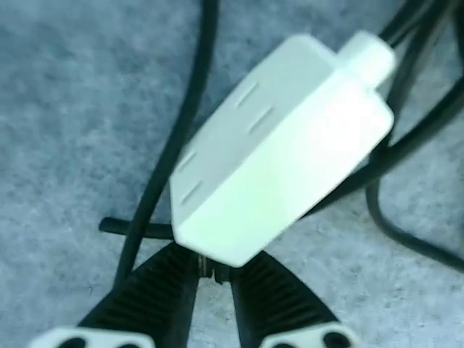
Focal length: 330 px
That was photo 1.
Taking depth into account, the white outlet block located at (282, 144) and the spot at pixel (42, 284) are 12.4 cm apart.
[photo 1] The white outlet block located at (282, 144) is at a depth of 7.5 cm.
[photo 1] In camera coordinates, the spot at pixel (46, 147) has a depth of 10.2 cm.
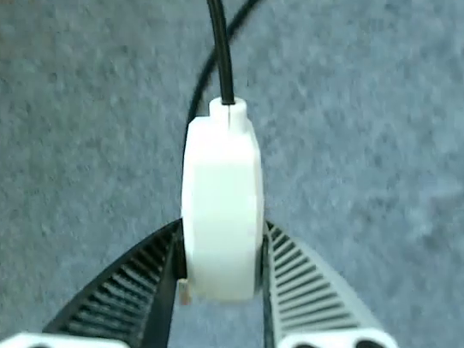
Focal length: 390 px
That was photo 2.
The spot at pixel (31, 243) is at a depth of 28.4 cm.
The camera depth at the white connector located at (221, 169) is 11.2 cm.
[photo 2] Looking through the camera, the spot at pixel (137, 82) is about 22.9 cm away.
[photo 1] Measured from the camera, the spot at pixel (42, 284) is 13.7 cm away.
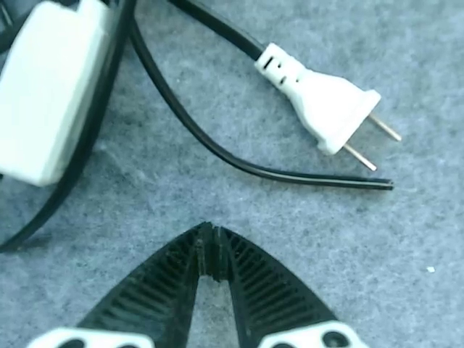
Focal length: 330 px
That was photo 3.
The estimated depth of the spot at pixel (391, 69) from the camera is 12.5 cm.
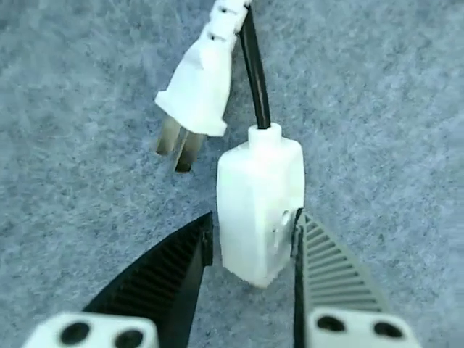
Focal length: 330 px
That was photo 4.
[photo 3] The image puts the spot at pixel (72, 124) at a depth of 9.9 cm.
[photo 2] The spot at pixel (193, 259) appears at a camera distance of 11.7 cm.
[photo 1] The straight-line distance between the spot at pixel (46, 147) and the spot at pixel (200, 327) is 10.0 cm.
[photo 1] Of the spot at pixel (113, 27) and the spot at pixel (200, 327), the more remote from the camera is the spot at pixel (200, 327).
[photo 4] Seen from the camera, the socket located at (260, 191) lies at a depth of 10.8 cm.
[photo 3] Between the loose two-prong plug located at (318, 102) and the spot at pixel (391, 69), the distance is 3.4 cm.
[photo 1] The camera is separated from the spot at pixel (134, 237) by 11.4 cm.
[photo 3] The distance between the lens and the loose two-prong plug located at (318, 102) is 11.6 cm.
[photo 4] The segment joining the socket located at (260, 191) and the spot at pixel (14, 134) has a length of 7.9 cm.
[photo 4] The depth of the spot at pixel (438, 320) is 20.0 cm.
